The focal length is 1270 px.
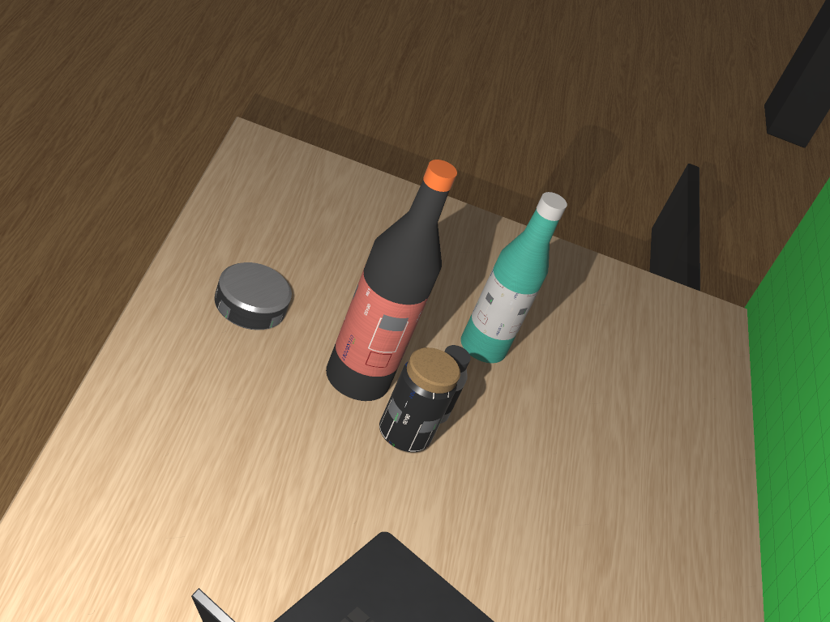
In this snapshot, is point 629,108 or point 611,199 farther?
point 629,108

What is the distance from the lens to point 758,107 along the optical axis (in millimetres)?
3974

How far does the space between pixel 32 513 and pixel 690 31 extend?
3.514 meters

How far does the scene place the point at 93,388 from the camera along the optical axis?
130.8 cm

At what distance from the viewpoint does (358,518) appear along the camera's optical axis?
1291mm

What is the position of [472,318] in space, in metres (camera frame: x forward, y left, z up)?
(1.523, -0.069, -0.009)

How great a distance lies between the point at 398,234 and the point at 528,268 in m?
0.211

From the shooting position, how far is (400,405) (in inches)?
52.89

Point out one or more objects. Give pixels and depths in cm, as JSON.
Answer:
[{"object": "jar", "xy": [420, 399], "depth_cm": 132.4}, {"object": "bottle", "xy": [391, 293], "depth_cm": 131.7}]

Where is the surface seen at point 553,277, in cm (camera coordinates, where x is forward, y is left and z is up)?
(171.0, -18.7, 4.5)

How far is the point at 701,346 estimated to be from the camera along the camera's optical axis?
1.701 m

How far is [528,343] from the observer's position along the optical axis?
5.208ft

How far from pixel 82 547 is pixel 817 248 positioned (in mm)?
984

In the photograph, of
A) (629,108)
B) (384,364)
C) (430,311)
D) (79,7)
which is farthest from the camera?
(629,108)

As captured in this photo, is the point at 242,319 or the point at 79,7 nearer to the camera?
the point at 242,319

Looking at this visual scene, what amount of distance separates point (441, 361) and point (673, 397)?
40.1cm

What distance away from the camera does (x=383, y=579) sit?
4.033 feet

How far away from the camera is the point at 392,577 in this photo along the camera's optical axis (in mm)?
1234
